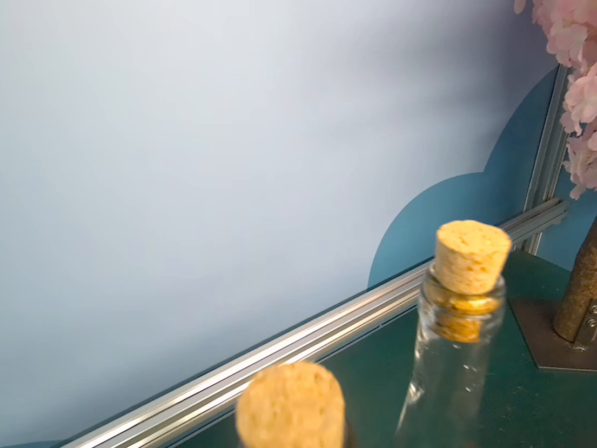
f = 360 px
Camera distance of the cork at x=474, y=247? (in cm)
Approx. 12 cm.
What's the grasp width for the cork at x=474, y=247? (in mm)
Approx. 22 mm.
